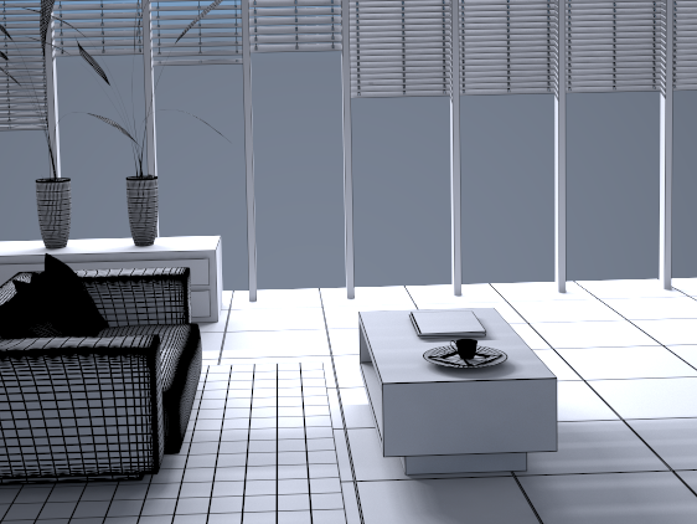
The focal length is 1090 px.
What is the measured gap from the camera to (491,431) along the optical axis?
4.14m

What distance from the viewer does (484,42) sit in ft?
23.9

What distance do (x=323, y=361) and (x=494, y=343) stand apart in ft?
4.72

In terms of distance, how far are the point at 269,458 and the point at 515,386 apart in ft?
3.40

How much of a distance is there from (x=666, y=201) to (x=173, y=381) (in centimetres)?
423

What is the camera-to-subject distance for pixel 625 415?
492cm

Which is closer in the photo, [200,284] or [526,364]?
[526,364]

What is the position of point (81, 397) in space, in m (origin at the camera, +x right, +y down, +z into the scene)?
(-0.98, 0.49, 4.02)

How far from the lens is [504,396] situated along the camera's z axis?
13.5 ft

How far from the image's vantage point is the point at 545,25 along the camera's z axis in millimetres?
7286

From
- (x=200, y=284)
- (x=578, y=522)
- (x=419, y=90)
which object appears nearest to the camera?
(x=578, y=522)

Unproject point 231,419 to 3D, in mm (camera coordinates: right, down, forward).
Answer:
(-523, 693, 4928)

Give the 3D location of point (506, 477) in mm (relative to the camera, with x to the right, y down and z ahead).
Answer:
(593, 804, 4223)

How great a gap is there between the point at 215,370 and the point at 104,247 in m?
1.57

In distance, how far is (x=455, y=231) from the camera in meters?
7.37

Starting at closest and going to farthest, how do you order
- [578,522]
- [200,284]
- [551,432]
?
[578,522] → [551,432] → [200,284]

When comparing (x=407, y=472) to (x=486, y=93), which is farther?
(x=486, y=93)

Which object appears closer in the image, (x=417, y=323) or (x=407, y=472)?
(x=407, y=472)

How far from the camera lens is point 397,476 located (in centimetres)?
424

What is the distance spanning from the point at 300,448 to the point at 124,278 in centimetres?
140

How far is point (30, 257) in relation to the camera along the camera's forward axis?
262 inches

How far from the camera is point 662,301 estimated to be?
7180mm

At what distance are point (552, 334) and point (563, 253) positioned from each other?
48.0 inches
